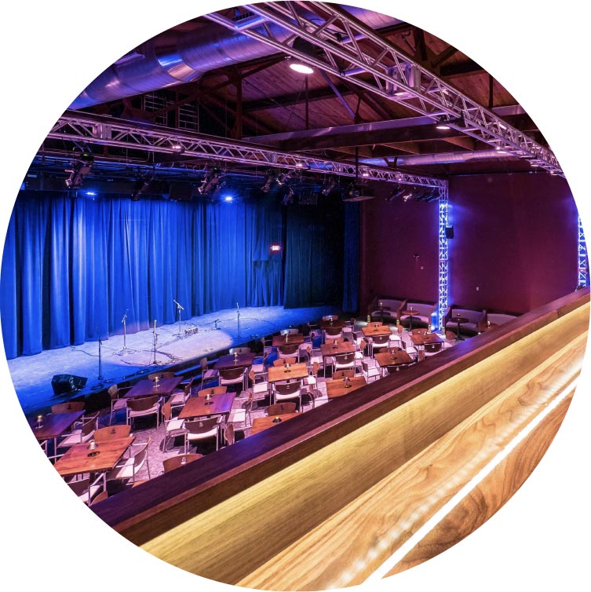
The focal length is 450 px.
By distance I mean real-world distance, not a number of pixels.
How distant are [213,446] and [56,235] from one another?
6959mm

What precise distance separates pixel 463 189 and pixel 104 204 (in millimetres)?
9838

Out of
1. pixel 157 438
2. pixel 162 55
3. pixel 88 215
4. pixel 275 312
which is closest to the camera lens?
pixel 162 55

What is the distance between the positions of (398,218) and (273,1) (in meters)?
11.6

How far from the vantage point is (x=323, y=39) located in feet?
11.9

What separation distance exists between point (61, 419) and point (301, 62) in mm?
5250

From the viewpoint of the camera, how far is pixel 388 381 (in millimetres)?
1663

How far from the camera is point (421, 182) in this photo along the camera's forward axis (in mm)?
12250

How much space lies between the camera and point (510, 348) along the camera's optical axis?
2281 mm

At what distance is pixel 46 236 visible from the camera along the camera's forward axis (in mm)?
10430

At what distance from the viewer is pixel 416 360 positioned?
9195mm

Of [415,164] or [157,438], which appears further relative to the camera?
[415,164]

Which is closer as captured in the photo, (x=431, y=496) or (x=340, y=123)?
(x=431, y=496)

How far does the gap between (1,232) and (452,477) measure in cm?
175

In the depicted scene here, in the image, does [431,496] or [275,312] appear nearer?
[431,496]

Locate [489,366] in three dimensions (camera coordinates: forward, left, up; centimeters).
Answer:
(211, -92, -33)

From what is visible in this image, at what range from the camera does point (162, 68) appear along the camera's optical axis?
4.14m

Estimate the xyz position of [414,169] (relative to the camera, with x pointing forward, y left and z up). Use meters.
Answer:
(12.52, -3.32, 3.53)

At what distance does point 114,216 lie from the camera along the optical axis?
11719mm

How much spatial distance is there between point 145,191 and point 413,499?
33.5 ft

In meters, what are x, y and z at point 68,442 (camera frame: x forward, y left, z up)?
(6.03, 3.06, -1.97)

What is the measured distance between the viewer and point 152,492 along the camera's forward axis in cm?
98

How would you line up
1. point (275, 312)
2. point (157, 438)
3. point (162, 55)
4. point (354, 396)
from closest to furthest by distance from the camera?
point (354, 396)
point (162, 55)
point (157, 438)
point (275, 312)
